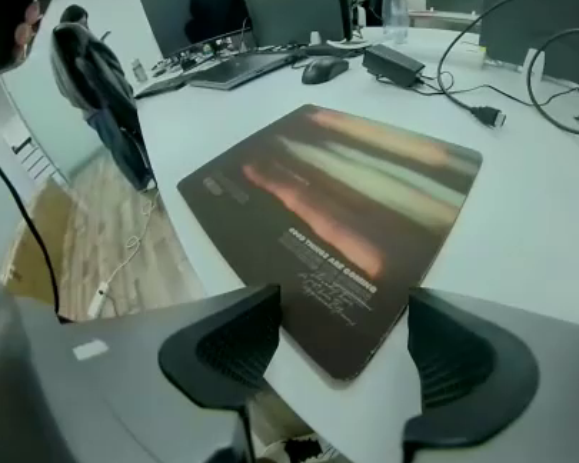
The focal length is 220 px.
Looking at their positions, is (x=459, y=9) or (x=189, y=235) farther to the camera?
(x=459, y=9)

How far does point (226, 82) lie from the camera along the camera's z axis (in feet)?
1.340

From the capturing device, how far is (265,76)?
429 mm

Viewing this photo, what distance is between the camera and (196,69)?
841 mm

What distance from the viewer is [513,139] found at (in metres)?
0.127

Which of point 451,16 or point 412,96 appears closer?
point 412,96

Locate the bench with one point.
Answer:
[555,239]

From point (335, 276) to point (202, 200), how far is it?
0.470ft

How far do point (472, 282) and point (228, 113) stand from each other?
0.386 m

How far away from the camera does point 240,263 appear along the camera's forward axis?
0.490ft

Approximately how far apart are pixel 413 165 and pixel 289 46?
742 millimetres

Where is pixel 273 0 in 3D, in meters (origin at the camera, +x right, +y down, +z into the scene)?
(-0.110, -0.782, 0.495)

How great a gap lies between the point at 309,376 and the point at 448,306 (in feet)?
0.246

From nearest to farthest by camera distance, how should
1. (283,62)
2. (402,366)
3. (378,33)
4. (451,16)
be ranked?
(402,366) → (283,62) → (378,33) → (451,16)

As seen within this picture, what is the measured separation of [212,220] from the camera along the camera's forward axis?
0.595ft

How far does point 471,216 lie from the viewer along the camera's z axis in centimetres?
11.2

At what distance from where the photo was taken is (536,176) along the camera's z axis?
0.332 ft

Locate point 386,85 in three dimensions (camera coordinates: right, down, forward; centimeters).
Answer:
(14.3, -22.4, 25.5)
